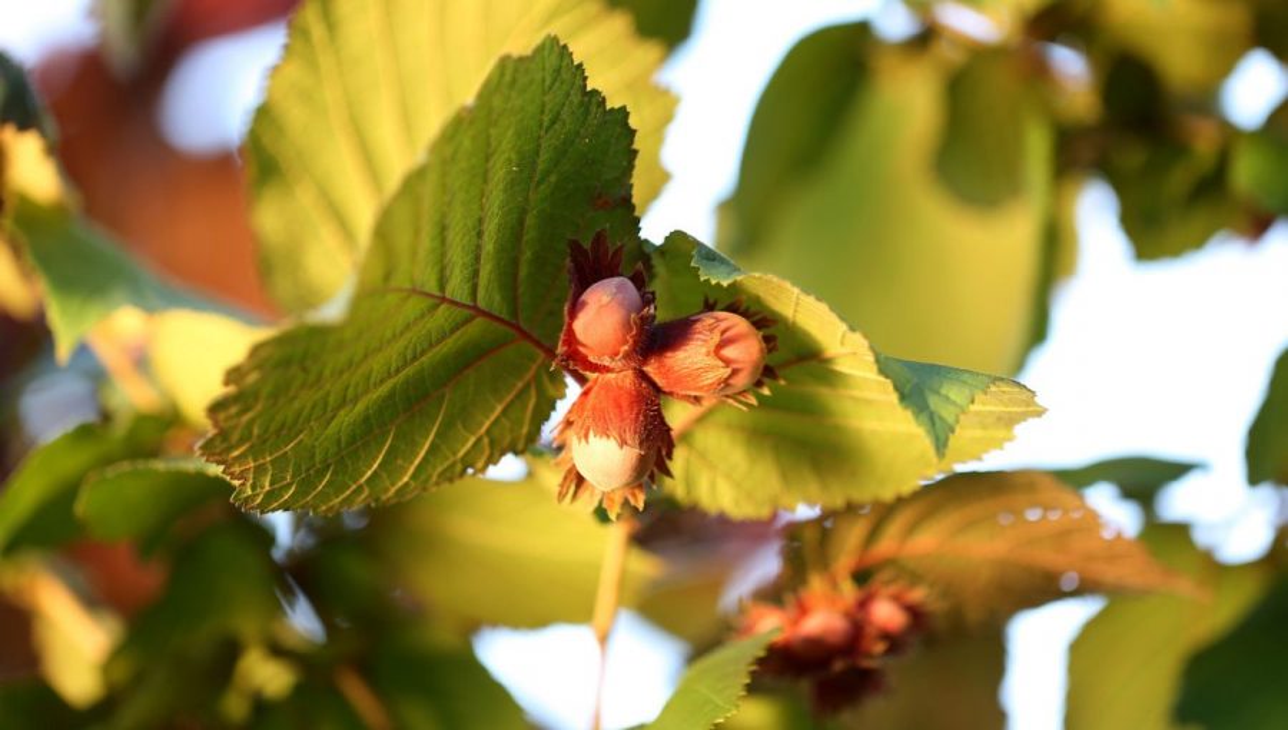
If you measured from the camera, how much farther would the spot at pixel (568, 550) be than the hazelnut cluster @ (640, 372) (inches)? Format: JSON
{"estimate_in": 7}

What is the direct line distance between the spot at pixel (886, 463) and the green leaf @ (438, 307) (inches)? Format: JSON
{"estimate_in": 4}

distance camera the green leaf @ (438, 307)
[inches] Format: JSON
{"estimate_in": 17}

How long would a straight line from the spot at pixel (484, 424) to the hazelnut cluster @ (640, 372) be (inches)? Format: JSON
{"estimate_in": 2}

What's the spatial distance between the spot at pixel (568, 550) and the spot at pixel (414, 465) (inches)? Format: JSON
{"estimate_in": 6}

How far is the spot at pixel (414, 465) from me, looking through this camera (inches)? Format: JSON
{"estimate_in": 18}

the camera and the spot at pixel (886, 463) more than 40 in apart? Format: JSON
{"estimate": false}

